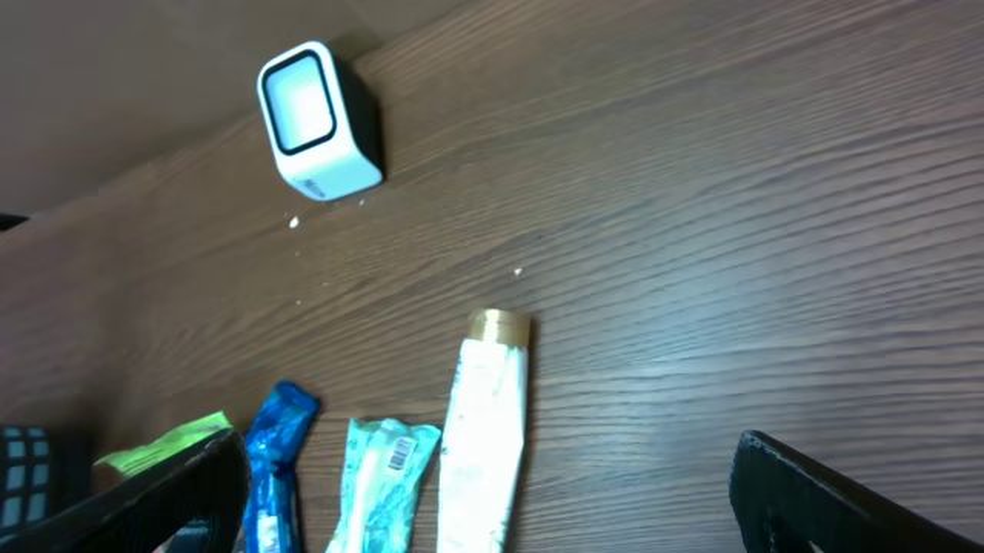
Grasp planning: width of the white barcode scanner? roughly 10.4 cm
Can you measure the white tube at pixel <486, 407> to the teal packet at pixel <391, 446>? roughly 9.5 cm
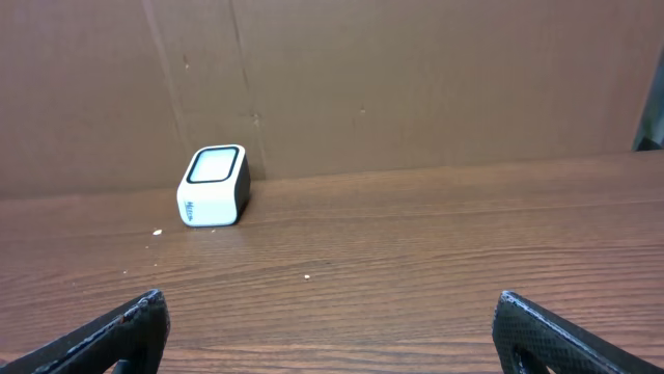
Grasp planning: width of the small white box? roughly 10.6 cm
